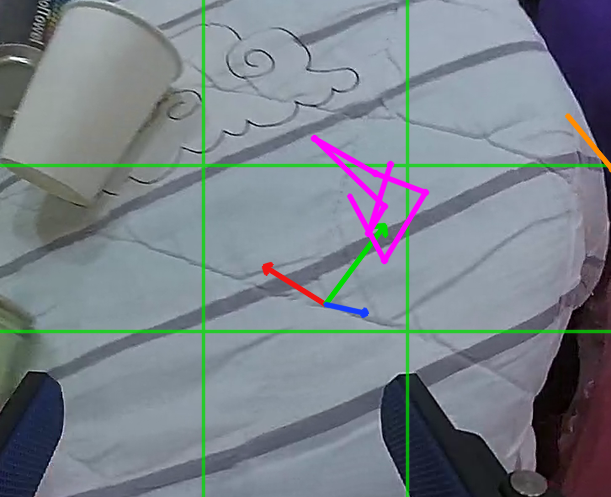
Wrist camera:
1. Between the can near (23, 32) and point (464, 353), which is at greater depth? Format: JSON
{"estimate": "can near (23, 32)"}
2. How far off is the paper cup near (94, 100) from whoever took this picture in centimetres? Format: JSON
{"estimate_cm": 21.3}
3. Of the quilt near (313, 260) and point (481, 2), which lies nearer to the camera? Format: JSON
{"estimate": "quilt near (313, 260)"}
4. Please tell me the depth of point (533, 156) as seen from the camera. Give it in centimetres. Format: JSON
{"estimate_cm": 21.8}
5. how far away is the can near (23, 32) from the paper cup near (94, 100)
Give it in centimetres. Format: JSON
{"estimate_cm": 8.8}
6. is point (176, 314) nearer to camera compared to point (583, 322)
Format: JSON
{"estimate": true}
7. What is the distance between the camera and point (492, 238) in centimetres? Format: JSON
{"estimate_cm": 20.2}
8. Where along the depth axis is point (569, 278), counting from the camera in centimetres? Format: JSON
{"estimate_cm": 20.6}
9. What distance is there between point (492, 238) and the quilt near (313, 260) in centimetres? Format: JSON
{"estimate_cm": 7.4}
